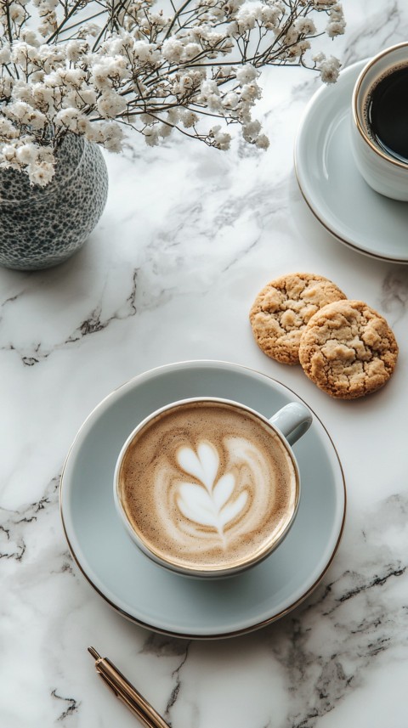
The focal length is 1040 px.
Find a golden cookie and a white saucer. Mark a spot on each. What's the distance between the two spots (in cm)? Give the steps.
Golden cookie: pixel (348, 349), depth ≈ 60.4 cm
White saucer: pixel (162, 585), depth ≈ 55.6 cm
Gap in the image plane ≈ 16.5 cm
Depth gap = 60.4 - 55.6 = 4.8 cm
Total distance = √(gap in the image plane² + depth gap²) = √(16.5² + 4.8²) = 17.2 cm
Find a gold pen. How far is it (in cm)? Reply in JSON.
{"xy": [127, 692], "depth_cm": 56.1}
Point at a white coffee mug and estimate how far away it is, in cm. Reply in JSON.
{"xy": [209, 483], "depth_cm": 54.7}
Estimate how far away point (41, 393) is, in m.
0.62
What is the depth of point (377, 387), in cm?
60.9
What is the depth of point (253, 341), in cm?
62.8
